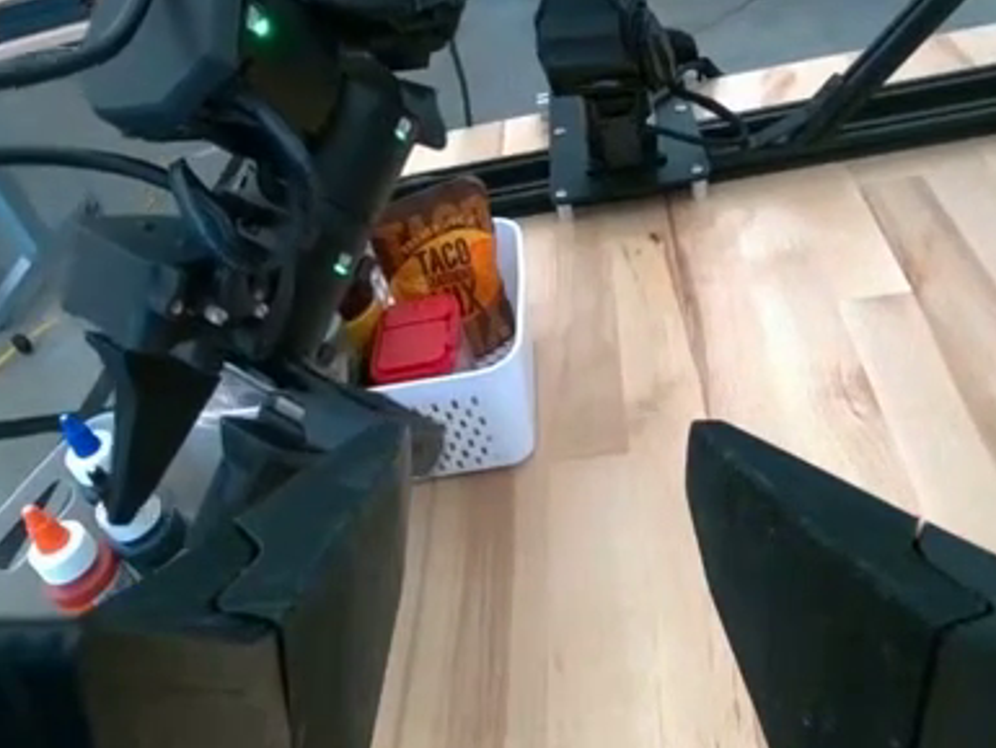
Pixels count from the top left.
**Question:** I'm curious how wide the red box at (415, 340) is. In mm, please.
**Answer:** About 48mm, judging by the image.

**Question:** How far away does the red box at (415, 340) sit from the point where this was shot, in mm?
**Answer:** About 467mm.

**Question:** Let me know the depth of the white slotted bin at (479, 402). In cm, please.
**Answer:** 45.0cm, roughly.

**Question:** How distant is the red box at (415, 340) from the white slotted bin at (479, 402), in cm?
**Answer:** It comes to 5.1cm.

